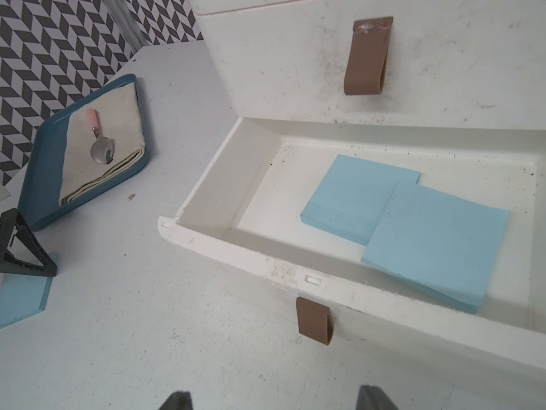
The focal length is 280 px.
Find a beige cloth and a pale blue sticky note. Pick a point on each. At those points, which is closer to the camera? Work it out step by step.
Beige cloth: pixel (115, 106), depth: about 50.4 cm
Pale blue sticky note: pixel (346, 205), depth: about 23.9 cm
Depths: 23.9 < 50.4
Closer to the camera: pale blue sticky note
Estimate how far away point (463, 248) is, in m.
0.19
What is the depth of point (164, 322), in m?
0.26
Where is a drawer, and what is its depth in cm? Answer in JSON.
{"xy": [536, 347], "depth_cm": 11.2}
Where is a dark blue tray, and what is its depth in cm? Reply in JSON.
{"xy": [42, 210], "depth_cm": 41.7}
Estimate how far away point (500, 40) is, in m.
0.13
